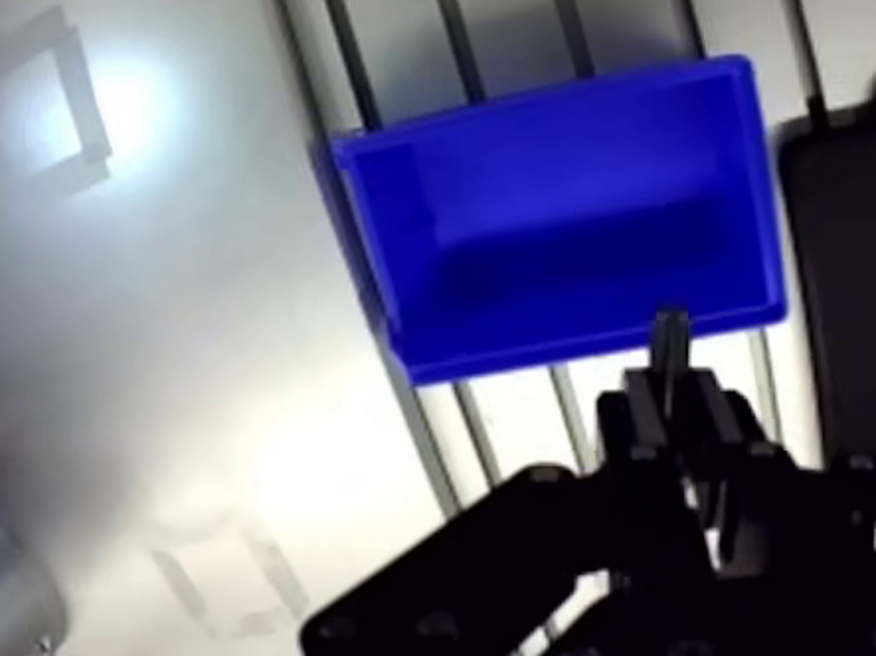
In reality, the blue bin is 0.102 m wide.
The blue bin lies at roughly 0.343 m from the camera.
